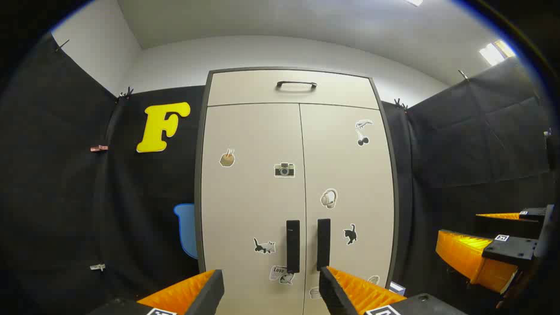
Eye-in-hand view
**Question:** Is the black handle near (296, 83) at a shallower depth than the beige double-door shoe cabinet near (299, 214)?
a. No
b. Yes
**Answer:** a

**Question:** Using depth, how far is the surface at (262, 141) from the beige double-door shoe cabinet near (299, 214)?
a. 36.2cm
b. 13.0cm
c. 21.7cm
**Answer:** c

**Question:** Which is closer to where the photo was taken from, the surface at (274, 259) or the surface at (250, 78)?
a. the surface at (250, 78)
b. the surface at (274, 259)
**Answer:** b

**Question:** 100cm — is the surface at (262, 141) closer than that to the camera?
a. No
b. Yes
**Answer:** b

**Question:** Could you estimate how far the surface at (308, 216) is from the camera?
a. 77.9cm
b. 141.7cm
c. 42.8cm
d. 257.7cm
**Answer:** c

